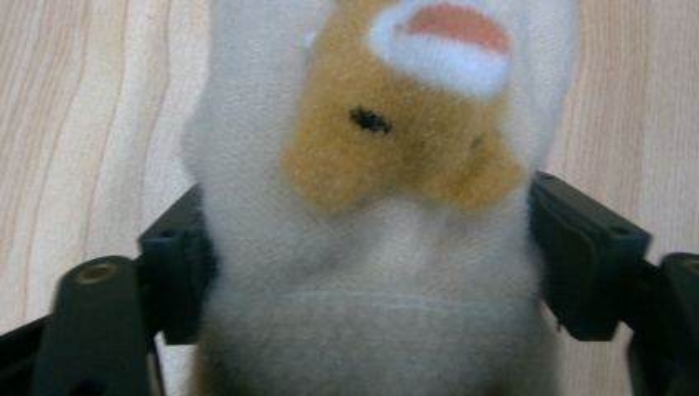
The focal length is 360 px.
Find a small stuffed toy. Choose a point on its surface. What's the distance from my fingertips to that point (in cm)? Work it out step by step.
Where the fingertips would meet: at (365, 182), depth ~ 10.8 cm
Small stuffed toy: at (368, 142), depth ~ 7.8 cm
Ahead = object depth - fingertip depth = 7.8 - 10.8 = -3.0 cm
Right of the fingertips ~ -0.1 cm
Down from the fingertips ~ -0.7 cm
Straight-line distance = sqrt(ahead**2 + right**2 + down**2) = sqrt((-3.0)**2 + (-0.1)**2 + (-0.7)**2) = 3.1 cm
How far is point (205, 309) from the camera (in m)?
0.074
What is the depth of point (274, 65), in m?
0.087
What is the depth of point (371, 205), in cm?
7.7
